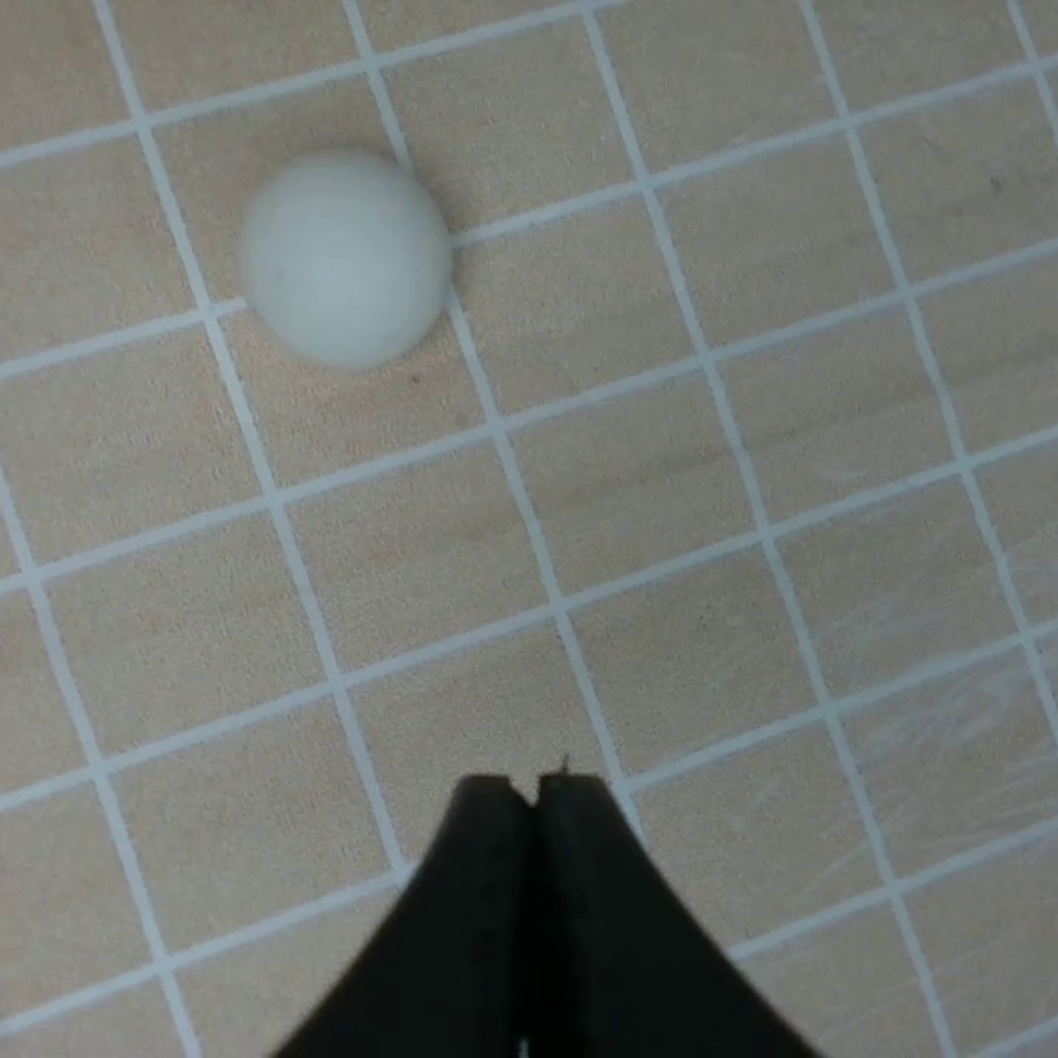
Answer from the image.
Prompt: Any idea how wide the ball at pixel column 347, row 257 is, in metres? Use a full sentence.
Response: The real-world width of the ball at pixel column 347, row 257 is close to 0.039 metres.

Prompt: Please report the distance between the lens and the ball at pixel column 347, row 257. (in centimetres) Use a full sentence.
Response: From the viewpoint of this photo, the ball at pixel column 347, row 257 is 23.6 centimetres away.

